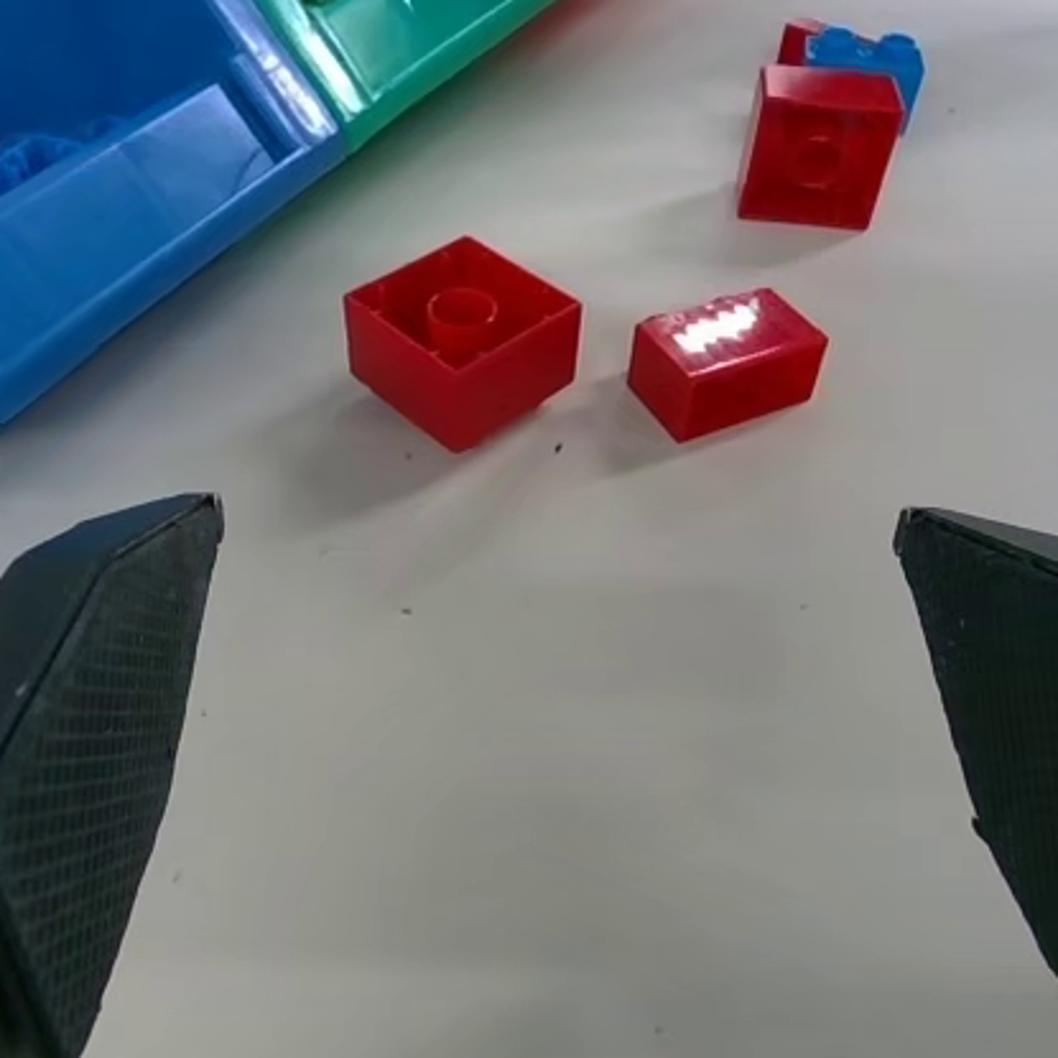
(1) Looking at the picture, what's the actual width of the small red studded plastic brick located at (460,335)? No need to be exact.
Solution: 39 mm
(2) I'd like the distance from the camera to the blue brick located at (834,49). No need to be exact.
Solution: 270 mm
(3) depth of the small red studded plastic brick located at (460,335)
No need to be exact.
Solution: 186 mm
